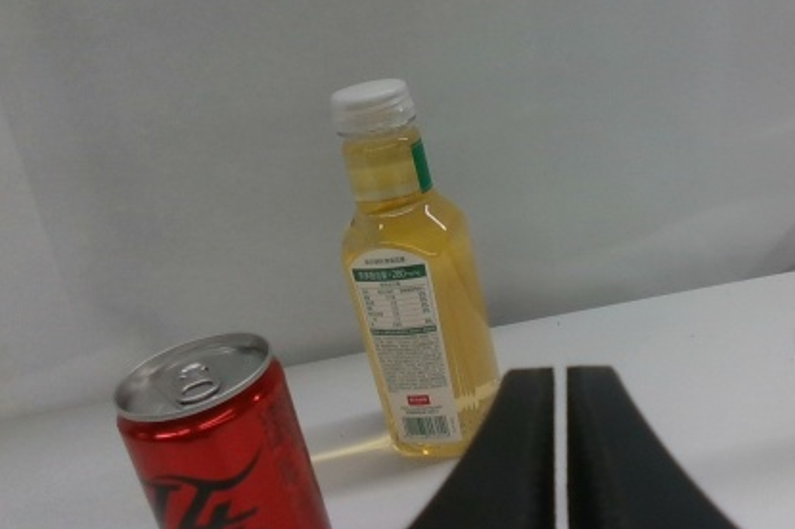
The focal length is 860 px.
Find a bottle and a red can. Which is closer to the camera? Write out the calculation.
Bottle: at (408, 253), depth ≈ 43.1 cm
Red can: at (209, 428), depth ≈ 30.7 cm
Depths: 30.7 < 43.1
Closer: red can
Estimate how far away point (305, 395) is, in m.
0.567
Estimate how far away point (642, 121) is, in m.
0.598
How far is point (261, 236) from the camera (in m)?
0.592
